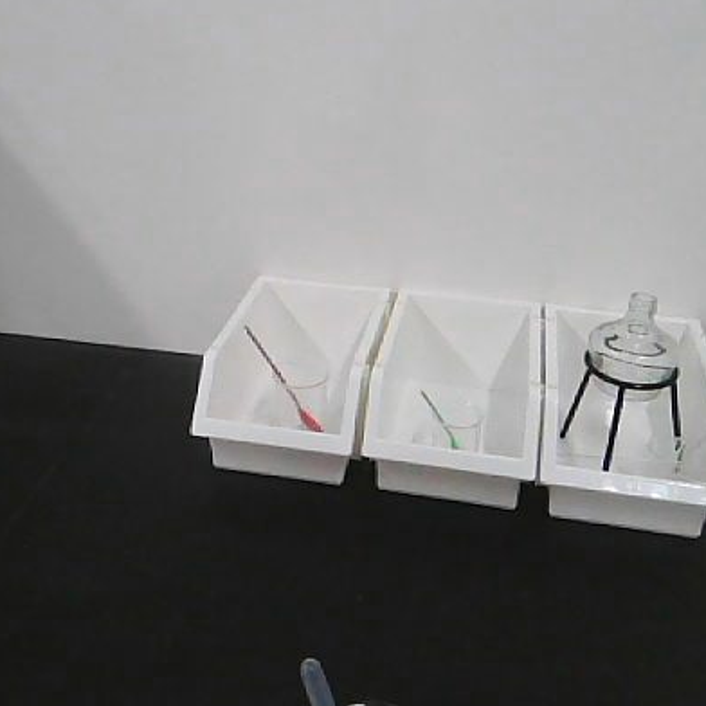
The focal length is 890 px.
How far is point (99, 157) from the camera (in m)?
0.994
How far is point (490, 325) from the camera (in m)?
0.958
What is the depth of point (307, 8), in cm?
88.3
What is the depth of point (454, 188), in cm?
92.0
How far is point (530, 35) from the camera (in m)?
0.849
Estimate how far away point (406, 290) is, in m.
0.974
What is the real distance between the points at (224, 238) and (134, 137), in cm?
14.8
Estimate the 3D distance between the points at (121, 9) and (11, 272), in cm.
35.9
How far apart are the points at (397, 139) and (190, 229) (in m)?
0.262
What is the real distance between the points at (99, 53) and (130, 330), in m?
0.328
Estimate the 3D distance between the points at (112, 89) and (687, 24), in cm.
58.3
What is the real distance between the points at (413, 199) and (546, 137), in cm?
14.9
